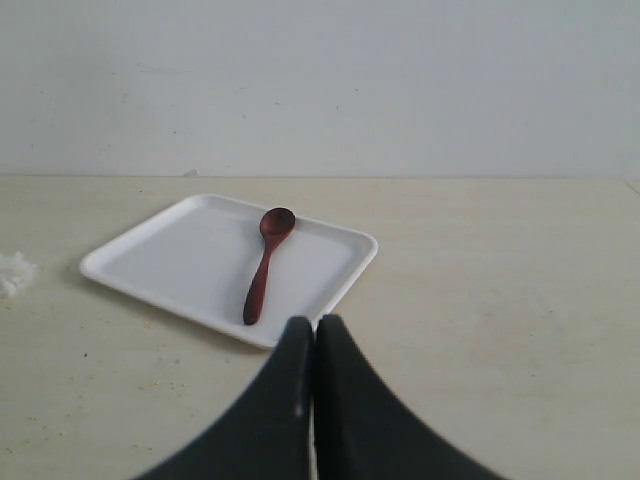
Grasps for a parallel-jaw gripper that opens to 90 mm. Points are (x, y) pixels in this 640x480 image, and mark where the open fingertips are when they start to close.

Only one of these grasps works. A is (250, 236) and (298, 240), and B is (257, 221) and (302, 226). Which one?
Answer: A

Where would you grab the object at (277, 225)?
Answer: [[251, 264], [280, 264]]

